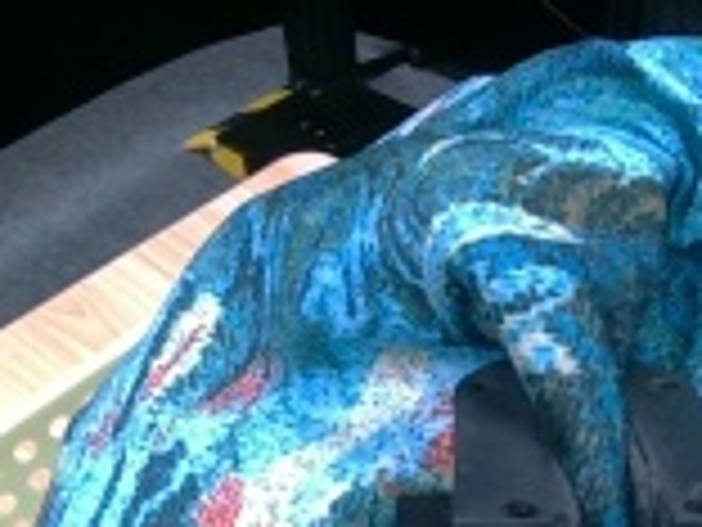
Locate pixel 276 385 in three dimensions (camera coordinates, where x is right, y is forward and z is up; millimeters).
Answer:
(-8, 116, -14)

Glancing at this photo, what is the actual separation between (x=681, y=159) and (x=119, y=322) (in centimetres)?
42.2

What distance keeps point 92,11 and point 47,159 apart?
0.264m

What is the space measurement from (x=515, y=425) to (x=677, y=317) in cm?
4.1

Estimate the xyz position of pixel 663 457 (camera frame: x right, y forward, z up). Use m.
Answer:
(0.028, 0.083, -0.017)

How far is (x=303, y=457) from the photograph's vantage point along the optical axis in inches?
4.02

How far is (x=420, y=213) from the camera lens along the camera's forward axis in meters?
0.116

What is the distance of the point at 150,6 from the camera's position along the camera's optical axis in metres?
1.723

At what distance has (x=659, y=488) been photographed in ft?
0.258

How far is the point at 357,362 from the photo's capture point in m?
0.113

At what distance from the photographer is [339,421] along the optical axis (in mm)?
105

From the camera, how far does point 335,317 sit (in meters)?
0.119

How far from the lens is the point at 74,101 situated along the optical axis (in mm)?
1682

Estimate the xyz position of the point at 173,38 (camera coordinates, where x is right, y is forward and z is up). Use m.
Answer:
(-0.297, 1.789, 0.382)

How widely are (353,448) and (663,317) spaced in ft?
0.143

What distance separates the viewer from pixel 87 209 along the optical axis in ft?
5.366
